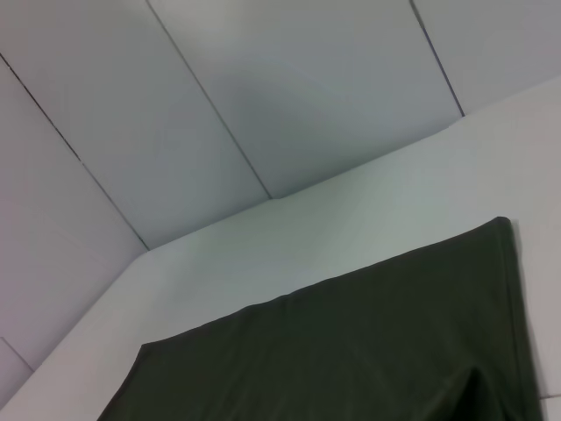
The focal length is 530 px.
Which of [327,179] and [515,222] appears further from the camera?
[327,179]

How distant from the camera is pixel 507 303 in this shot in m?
0.448

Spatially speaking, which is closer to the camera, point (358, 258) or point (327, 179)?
point (358, 258)

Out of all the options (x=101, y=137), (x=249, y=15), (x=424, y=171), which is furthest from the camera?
(x=101, y=137)

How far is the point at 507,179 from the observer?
626 millimetres

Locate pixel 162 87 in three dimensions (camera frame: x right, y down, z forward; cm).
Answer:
(-23.2, -23.6, 100.7)

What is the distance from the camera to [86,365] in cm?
86.1

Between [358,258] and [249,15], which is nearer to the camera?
[358,258]

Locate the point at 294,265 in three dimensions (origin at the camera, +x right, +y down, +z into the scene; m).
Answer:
(0.012, 0.074, 0.745)

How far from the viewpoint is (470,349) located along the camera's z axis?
0.425 metres

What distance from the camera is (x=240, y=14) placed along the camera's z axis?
0.870 metres

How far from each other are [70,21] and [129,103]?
177 mm

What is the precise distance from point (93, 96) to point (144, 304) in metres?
0.443

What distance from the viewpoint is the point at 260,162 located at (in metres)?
1.020

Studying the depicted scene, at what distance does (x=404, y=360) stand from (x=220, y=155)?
0.677 meters

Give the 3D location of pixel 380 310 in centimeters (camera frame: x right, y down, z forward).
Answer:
(9.6, 9.9, 53.7)

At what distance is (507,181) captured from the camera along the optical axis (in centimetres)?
62.2

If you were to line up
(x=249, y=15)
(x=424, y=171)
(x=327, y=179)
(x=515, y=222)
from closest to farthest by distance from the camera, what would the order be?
1. (x=515, y=222)
2. (x=424, y=171)
3. (x=249, y=15)
4. (x=327, y=179)

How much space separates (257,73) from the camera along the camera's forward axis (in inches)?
36.09

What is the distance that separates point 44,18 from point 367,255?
2.609 ft

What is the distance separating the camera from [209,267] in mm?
933

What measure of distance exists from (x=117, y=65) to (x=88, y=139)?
215 millimetres

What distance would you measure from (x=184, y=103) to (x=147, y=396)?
560 millimetres
